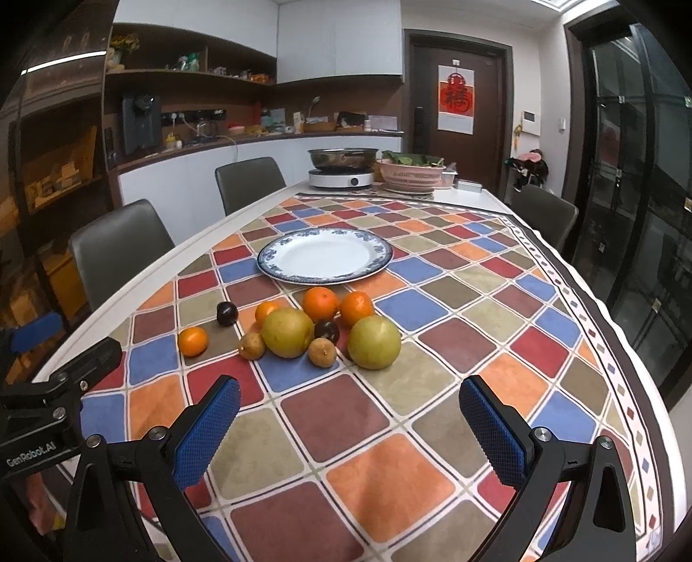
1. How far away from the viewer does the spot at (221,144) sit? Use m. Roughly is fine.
Roughly 1.14 meters.
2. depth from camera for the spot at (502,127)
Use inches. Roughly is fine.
It's roughly 68 inches from the lens.
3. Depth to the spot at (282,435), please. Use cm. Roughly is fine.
Maybe 18 centimeters.
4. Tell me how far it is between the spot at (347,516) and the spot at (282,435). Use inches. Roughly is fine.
About 3 inches apart.
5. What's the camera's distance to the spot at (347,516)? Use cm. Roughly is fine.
Looks like 13 centimeters.
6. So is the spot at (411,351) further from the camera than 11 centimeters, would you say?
yes
